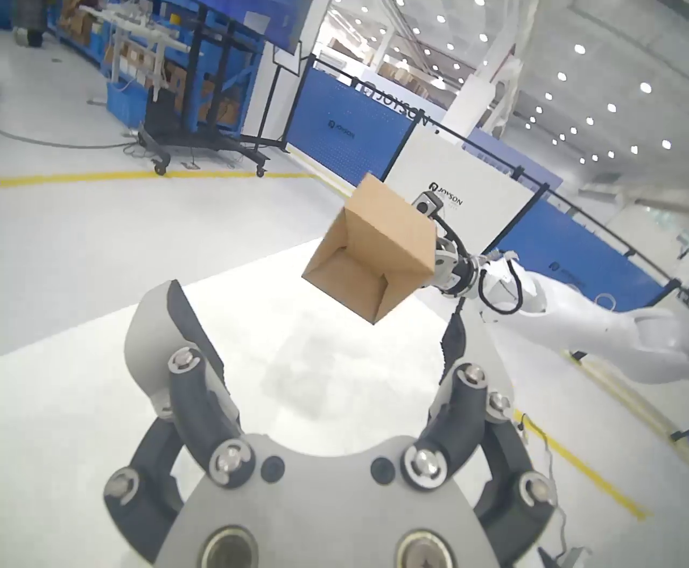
Operator: Measure the straight-line distance from the point at (236, 247) to the point at (82, 219). Measure in cm.
Robot: 74
Operator: distance from camera to the point at (435, 167), in cm?
Robot: 268
Operator: Which one is closer to the lens, the point at (236, 247) or the point at (94, 117), in this image?
Robot: point at (236, 247)
